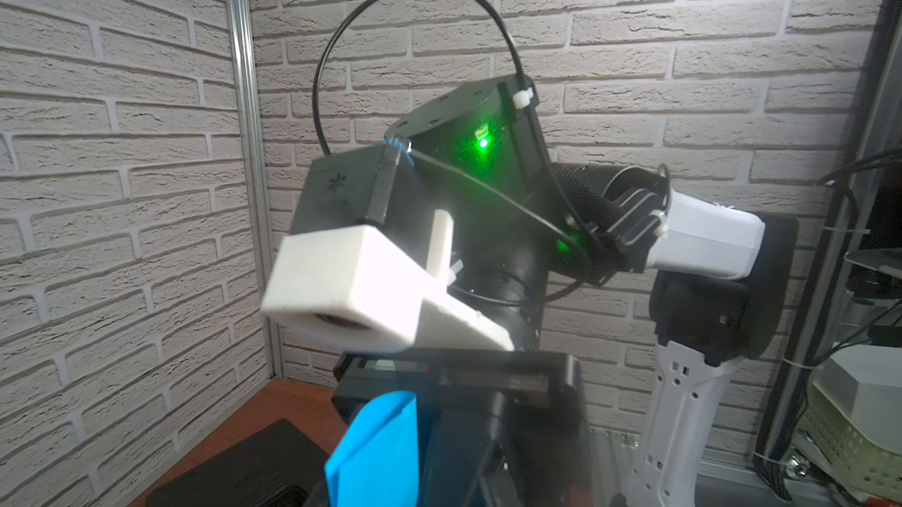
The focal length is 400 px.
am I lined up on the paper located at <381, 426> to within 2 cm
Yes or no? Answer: yes
